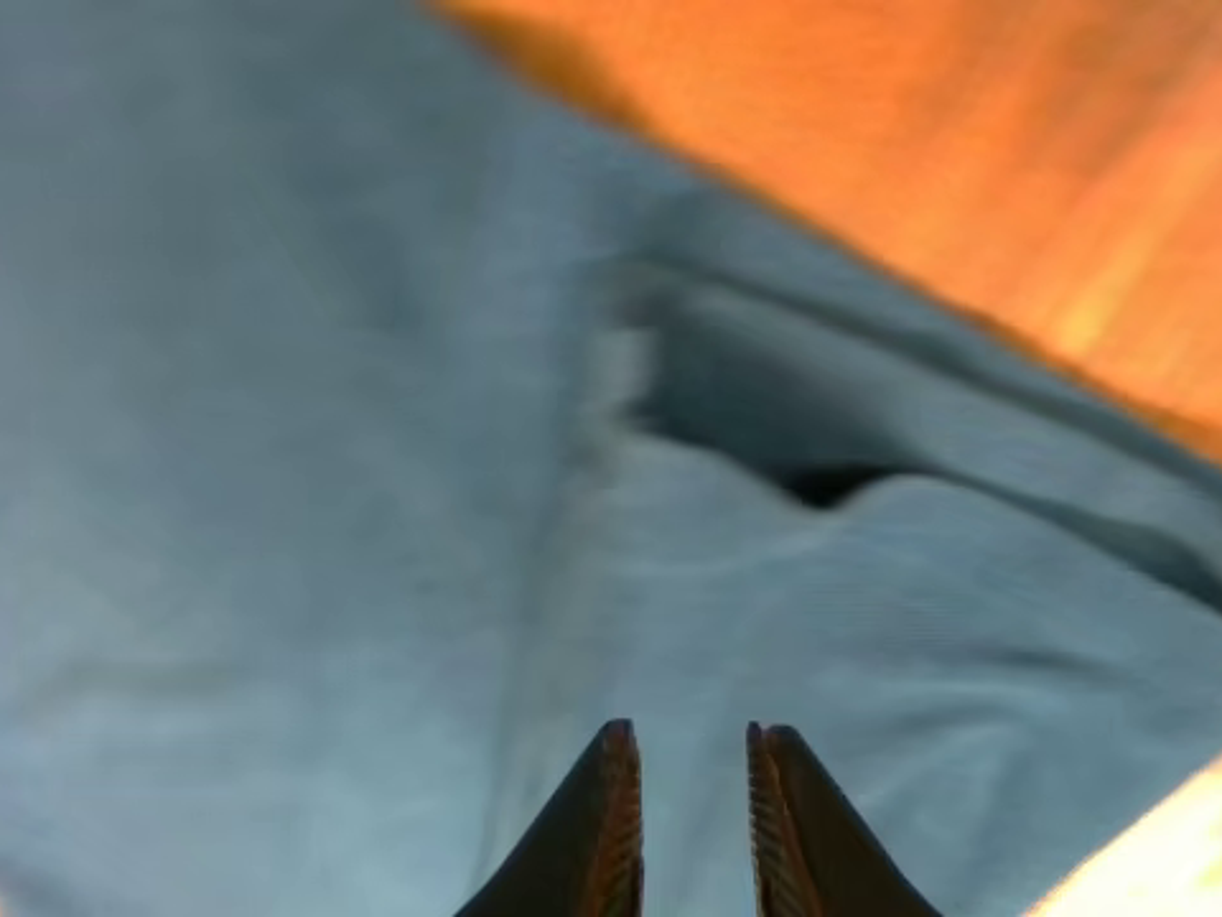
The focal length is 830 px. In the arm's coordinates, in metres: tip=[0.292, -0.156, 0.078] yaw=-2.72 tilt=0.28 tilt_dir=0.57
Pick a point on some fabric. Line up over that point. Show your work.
Fabric: pixel (446, 454)
Where the gripper would land: (836, 435)
Error right in the image: about -0.098 m
Error up in the image: about -0.020 m
Image right, in the arm's axes = (cos(yaw), sin(yaw)) = (cos(-2.72), sin(-2.72)) = (-0.912, -0.409)
Image up, in the arm's axes = (-sin(yaw), cos(yaw)) = (0.409, -0.912)
Move = error right * image right + error up * image up = -0.098 * (-0.912, -0.409) + (-0.020) * (0.409, -0.912) = (0.081, 0.058) m
Goal = tip + move = (0.292, -0.156) + (0.081, 0.058) = (0.373, -0.098) m
Length of the move = sqrt(0.081^2 + 0.058^2) = 0.100 m
Already lined up (within 0.02 m)? 0.100 >= 0.02, so no
